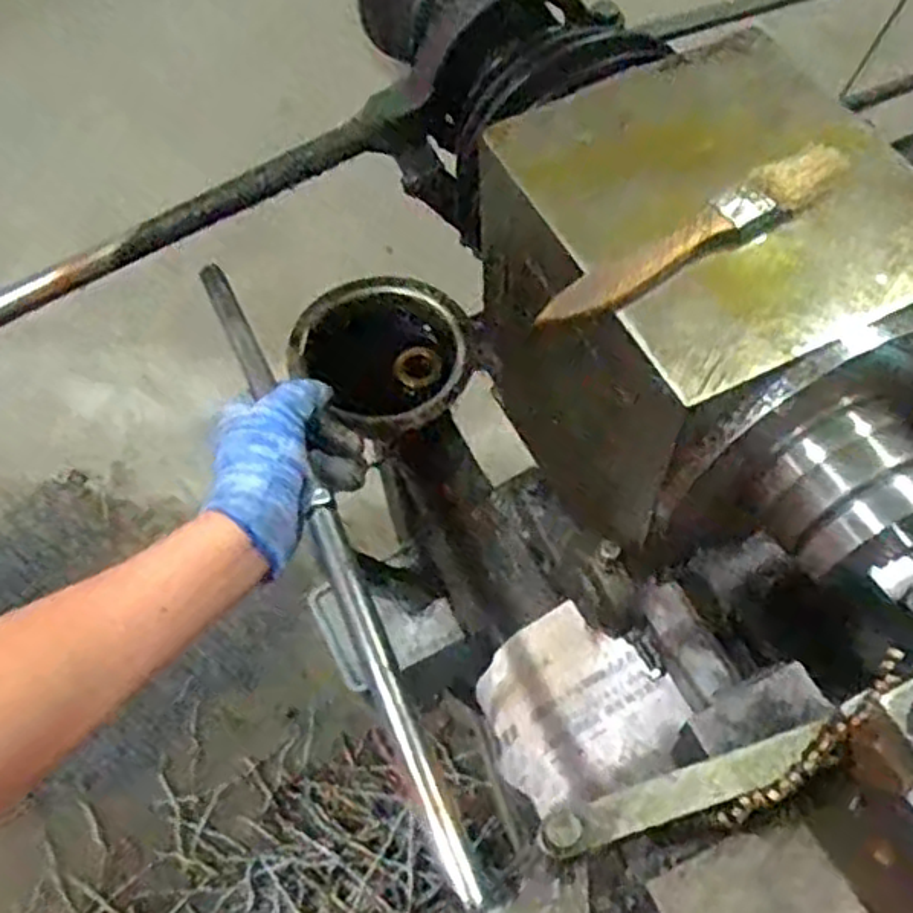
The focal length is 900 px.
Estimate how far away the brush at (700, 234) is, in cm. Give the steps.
Edges: (539, 326), (833, 146)
True size parallel to the image plane ~ 14.0 cm
Apparent size = sqrt((833 - 539)**2 + (326 - 146)**2) = 345 px
Depth = focal length * true size / apparent size = 900 * 14.0 / 345 = 36.5 cm
